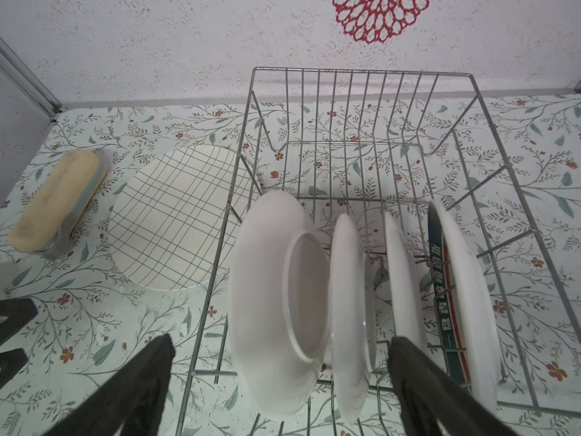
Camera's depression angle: 62 degrees
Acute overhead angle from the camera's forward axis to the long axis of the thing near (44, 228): 14 degrees
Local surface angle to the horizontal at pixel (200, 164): 4 degrees
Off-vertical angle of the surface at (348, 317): 47 degrees
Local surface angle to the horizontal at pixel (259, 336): 43 degrees
